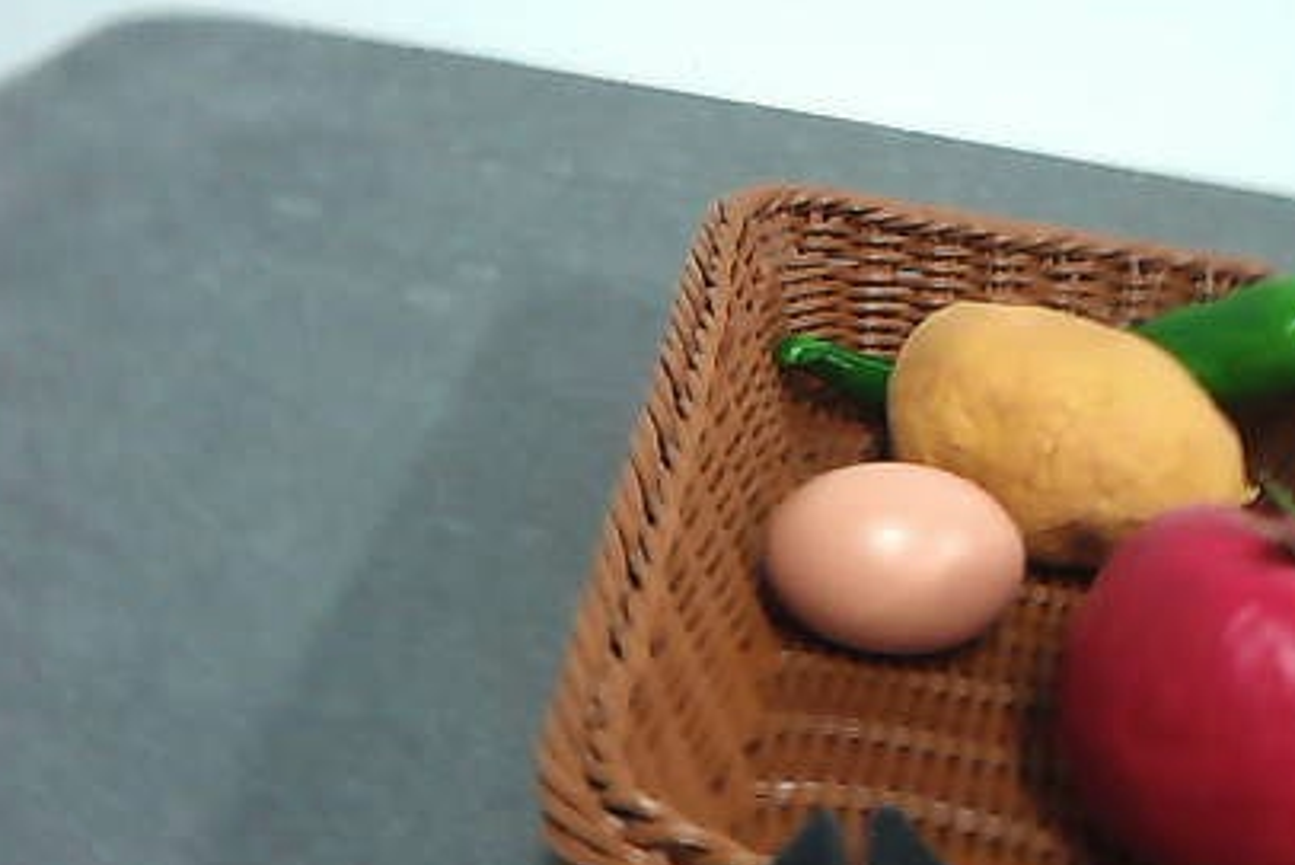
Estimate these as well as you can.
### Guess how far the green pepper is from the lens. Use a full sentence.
The camera depth at the green pepper is 39.8 cm.

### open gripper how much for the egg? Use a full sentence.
A grasp on the egg requires a jaw opening of about 6.0 cm.

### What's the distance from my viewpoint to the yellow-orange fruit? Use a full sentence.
The camera is separated from the yellow-orange fruit by 34.5 cm.

